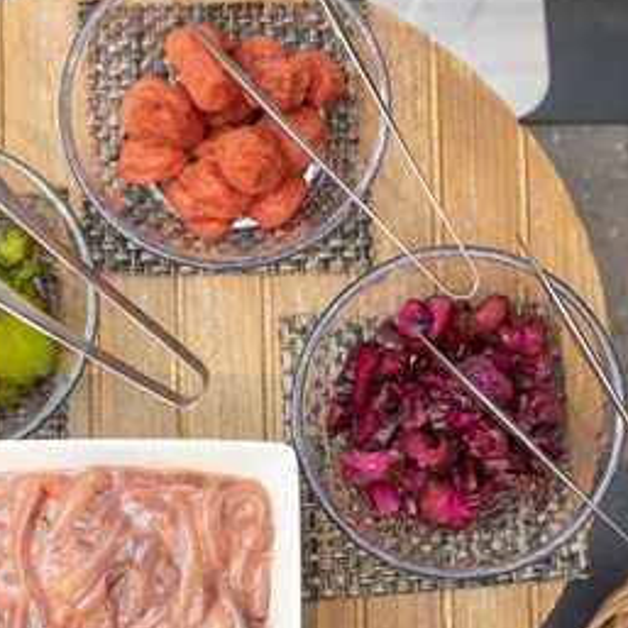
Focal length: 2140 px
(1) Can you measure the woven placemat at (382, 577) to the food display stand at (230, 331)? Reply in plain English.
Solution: The distance from the woven placemat at (382, 577) to the food display stand at (230, 331) is 11.8 cm.
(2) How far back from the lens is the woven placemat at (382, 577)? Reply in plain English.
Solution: The z-distance from the camera to the woven placemat at (382, 577) is 86.4 cm.
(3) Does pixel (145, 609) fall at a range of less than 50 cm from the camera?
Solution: No
